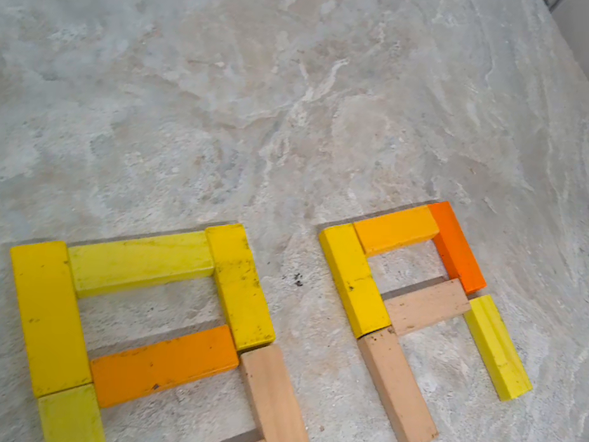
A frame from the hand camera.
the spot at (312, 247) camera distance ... 36.0 centimetres
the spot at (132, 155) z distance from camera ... 34.6 centimetres
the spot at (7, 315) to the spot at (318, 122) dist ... 28.8 centimetres
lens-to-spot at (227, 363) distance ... 28.1 centimetres
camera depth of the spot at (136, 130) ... 35.8 centimetres
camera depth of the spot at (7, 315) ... 26.9 centimetres
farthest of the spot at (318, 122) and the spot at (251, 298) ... the spot at (318, 122)
